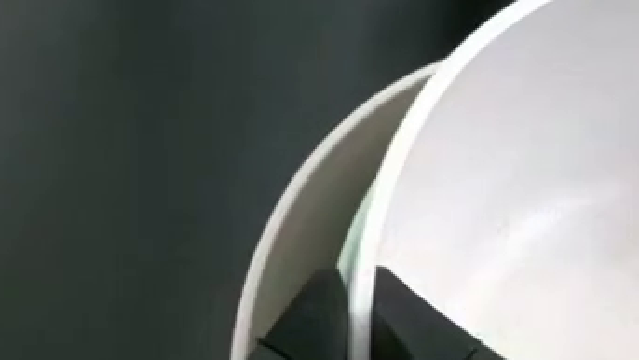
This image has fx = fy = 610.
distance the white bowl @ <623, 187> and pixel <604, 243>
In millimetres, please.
15
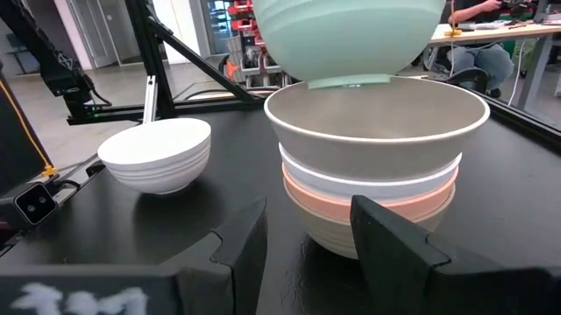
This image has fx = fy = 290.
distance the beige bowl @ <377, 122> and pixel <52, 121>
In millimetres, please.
4658
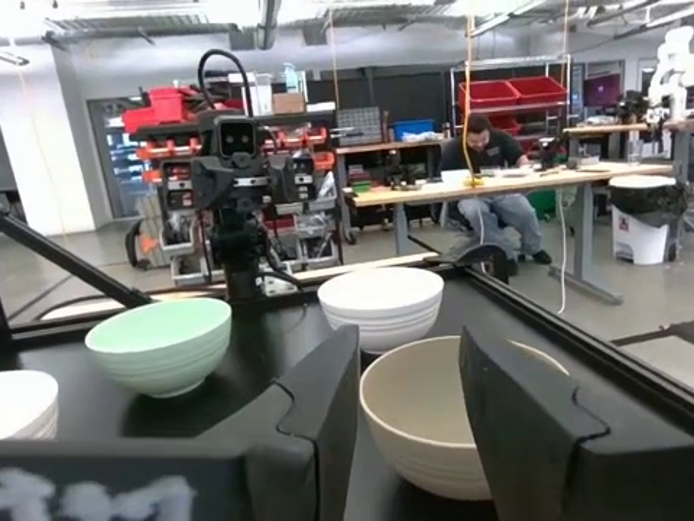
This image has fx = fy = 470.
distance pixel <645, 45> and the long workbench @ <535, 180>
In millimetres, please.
3630
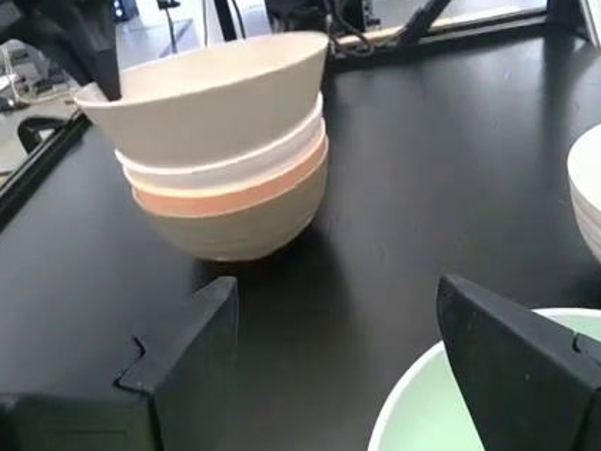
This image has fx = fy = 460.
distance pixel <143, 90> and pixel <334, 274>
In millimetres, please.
212
